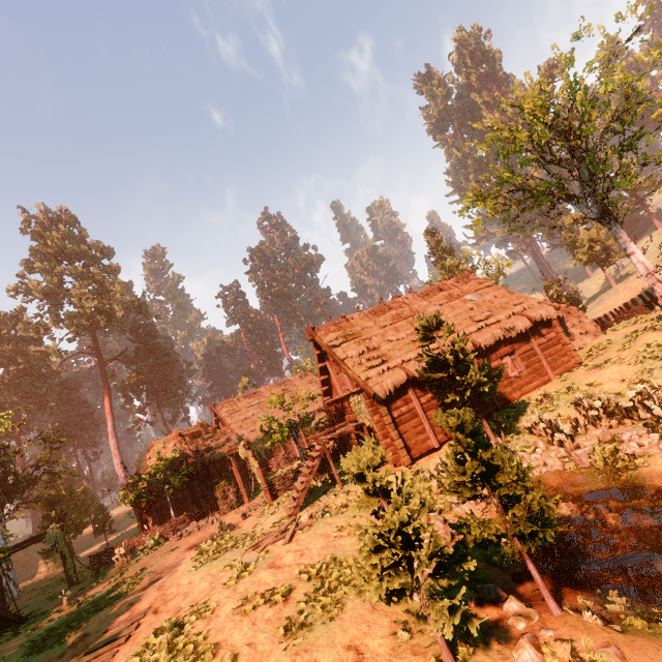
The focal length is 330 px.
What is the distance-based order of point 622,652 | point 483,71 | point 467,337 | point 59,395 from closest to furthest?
point 622,652 → point 467,337 → point 59,395 → point 483,71

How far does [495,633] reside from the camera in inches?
222

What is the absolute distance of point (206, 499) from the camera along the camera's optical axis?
71.5ft

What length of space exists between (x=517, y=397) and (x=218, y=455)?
21015 mm

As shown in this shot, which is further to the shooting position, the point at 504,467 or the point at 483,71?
the point at 483,71

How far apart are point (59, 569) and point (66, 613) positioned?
21.5 metres

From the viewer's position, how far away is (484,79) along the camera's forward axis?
237 ft

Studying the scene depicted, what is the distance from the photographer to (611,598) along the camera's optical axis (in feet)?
19.6

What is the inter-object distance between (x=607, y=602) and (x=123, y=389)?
211ft

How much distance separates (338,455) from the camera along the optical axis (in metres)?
22.6

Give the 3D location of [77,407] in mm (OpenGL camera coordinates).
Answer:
(-45024, -13480, -58688)

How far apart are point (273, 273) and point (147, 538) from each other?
6479 cm

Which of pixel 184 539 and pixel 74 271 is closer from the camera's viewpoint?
pixel 184 539

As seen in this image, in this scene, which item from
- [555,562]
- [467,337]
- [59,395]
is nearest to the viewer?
[555,562]

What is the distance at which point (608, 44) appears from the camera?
18125mm

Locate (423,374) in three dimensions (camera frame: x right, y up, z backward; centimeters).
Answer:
(392, -186, -1400)

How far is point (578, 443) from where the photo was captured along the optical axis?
11.6 metres

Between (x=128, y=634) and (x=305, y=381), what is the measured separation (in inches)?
1166

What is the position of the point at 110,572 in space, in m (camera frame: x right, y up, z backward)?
(-12.68, -13.86, -19.00)

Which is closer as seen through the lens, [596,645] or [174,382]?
[596,645]

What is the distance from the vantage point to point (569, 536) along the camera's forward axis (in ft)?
26.9

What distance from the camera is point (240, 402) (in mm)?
34438

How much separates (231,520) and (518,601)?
1614 cm
